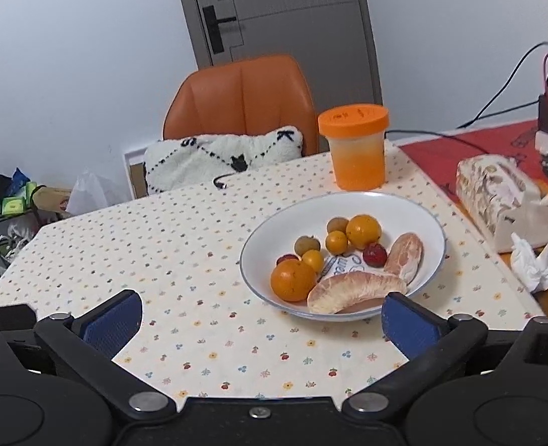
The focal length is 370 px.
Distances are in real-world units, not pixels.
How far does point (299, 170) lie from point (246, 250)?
281 millimetres

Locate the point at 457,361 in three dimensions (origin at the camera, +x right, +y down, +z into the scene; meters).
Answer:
(0.040, 0.030, 0.071)

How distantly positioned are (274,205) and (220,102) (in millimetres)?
640

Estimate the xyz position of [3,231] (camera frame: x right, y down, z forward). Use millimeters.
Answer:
(-1570, 72, 1781)

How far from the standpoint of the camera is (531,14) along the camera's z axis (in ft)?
2.128

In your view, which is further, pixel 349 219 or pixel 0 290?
pixel 0 290

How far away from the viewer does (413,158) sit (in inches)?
23.43

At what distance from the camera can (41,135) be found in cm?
168.9

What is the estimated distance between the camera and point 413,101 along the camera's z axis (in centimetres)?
149.2

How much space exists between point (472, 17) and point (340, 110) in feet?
2.493

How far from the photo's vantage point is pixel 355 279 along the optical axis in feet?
1.089

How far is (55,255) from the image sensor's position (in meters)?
0.547

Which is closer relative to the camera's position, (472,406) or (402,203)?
(472,406)

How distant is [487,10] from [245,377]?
1086mm

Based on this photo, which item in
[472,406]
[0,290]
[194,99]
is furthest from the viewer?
[194,99]

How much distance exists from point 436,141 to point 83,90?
1677mm

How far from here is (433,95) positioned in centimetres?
130.8

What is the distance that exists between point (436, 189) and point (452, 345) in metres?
0.450

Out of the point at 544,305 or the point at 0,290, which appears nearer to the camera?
the point at 544,305

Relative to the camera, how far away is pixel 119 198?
1755 mm

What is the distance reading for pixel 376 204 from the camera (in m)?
0.427

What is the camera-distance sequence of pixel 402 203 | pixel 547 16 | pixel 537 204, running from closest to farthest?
pixel 537 204, pixel 402 203, pixel 547 16

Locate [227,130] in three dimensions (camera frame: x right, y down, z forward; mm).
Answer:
(-137, -273, 1087)
